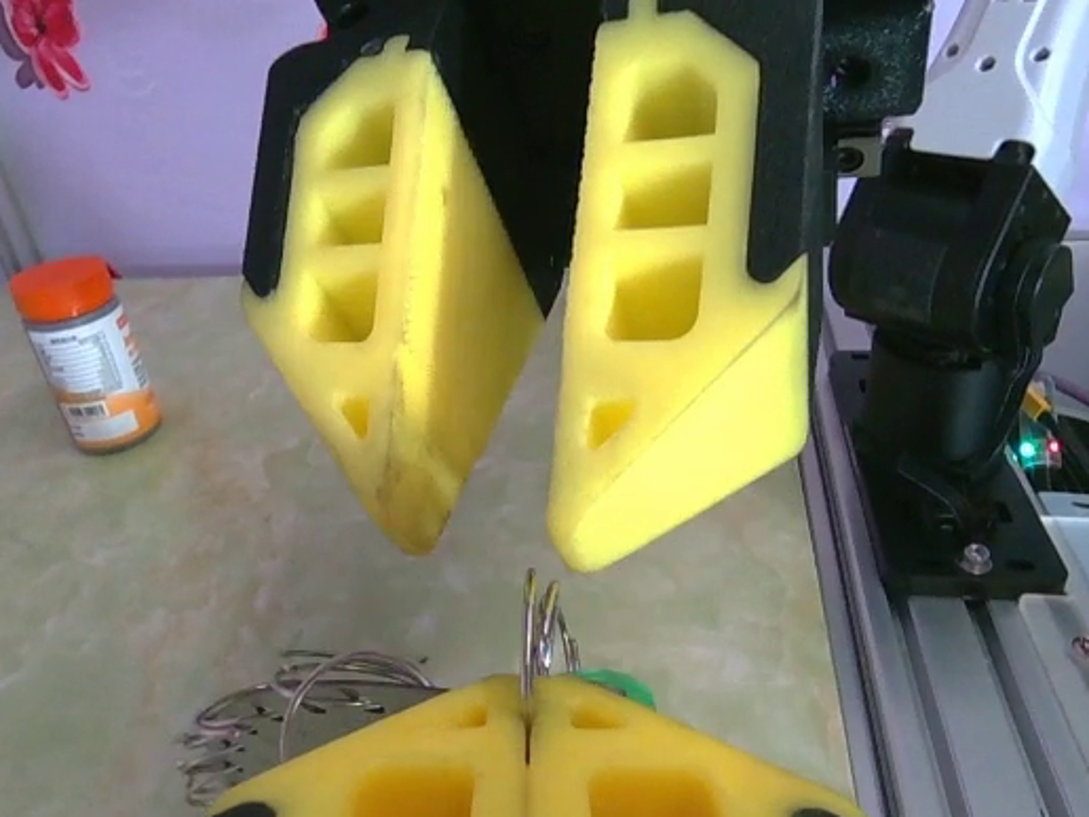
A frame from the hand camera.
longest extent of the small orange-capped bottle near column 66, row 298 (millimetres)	113
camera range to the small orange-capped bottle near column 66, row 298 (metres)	0.45
